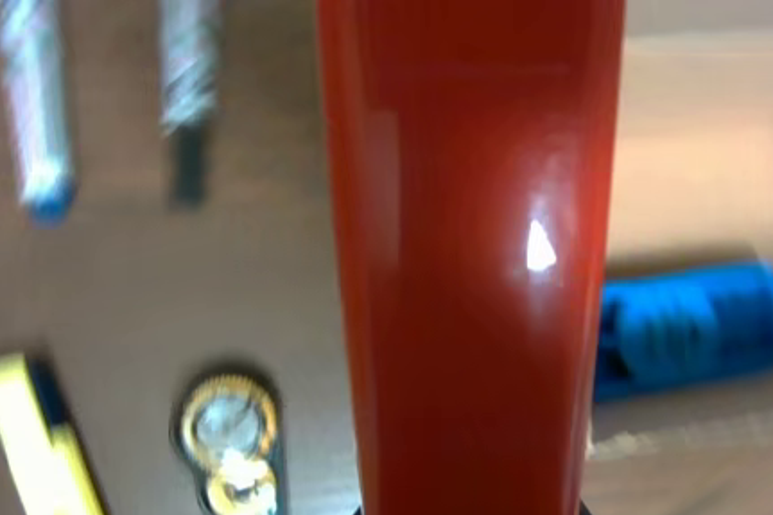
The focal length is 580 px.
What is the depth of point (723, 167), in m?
0.314
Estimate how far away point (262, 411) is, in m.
0.259
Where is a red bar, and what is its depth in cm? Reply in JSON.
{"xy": [474, 81], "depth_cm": 4.7}
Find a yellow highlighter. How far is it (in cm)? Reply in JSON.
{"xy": [22, 401], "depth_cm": 23.3}
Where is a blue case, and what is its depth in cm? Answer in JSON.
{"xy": [693, 331], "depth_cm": 28.2}
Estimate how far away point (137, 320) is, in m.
0.257
